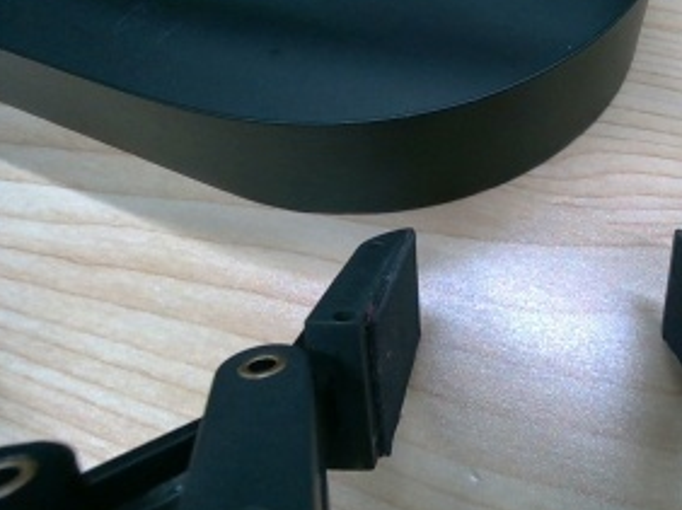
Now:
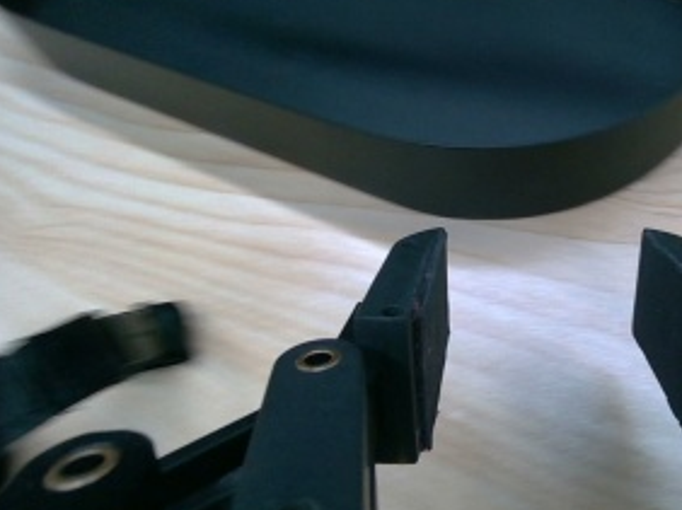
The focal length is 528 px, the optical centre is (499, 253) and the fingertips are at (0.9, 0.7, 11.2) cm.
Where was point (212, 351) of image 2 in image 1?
out of view
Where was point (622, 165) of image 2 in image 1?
[529, 140]
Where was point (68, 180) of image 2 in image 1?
out of view
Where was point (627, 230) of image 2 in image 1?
[524, 226]
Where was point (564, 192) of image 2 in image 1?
[456, 176]
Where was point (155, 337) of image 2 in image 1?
out of view
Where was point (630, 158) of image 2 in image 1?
[539, 131]
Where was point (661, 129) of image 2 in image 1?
[580, 93]
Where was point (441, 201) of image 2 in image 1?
[301, 193]
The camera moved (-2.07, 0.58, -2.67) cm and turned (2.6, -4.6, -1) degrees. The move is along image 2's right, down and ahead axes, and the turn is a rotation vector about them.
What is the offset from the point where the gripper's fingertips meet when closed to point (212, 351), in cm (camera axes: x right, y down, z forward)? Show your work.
Match in image 1: out of view, so can't triangulate
Estimated depth ≈ 13.7 cm
Right of the camera = (x - centre x) * depth / focal length = (212 - 499) * 13.7 / 528 = -7.4 cm
Down from the camera = (y - centre y) * depth / focal length = (351 - 253) * 13.7 / 528 = 2.5 cm
Offset = (right, down, depth) - fingertips = (-7.4, 2.5, 13.7) - (0.9, 0.7, 11.2) = (-8.3, 1.8, 2.5) cm
If I closed now, would that point be between the fingertips? no
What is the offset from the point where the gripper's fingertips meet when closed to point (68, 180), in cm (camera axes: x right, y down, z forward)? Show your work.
Match in image 1: out of view, so can't triangulate
Estimated depth ≈ 17.3 cm
Right of the camera ≈ -14.3 cm
Down from the camera ≈ -2.4 cm
Offset = (right, down, depth) - fingertips = (-14.3, -2.4, 17.3) - (0.9, 0.7, 11.2) = (-15.2, -3.1, 6.1) cm
If I closed now, would that point be between the fingertips? no
